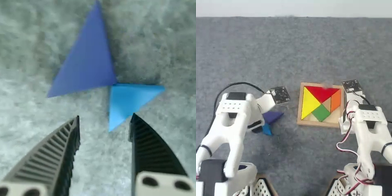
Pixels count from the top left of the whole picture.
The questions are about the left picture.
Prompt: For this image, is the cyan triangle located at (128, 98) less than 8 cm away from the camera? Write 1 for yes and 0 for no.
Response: 0

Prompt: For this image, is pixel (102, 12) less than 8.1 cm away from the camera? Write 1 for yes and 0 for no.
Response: 0

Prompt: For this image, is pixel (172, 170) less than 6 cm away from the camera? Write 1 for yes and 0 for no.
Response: 0

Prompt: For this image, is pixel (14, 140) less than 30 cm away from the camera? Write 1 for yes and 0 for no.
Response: 1

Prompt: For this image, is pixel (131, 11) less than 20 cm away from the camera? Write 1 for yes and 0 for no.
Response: 1

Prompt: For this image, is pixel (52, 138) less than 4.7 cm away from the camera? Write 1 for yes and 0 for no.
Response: 0

